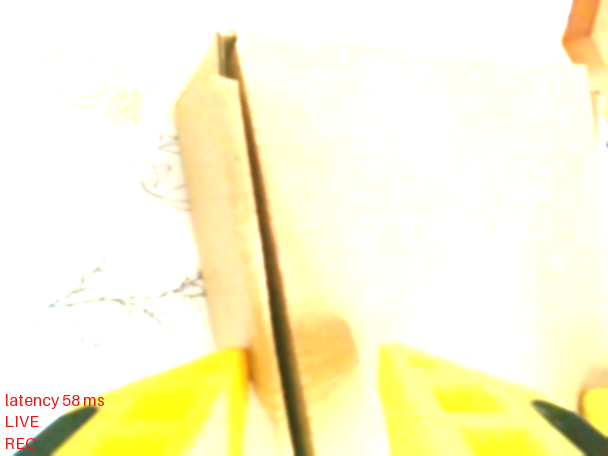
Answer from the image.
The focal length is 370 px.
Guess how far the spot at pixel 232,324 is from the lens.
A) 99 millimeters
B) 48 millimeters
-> A) 99 millimeters
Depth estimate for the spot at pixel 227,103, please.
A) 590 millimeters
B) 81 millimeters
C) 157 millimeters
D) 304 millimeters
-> B) 81 millimeters
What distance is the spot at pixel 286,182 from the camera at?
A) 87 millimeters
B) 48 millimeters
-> A) 87 millimeters
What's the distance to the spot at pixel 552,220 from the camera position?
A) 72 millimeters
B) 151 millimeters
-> B) 151 millimeters
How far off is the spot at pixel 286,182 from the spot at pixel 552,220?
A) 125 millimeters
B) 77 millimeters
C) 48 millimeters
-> A) 125 millimeters
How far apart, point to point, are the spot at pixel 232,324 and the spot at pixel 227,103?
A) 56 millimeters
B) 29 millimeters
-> A) 56 millimeters
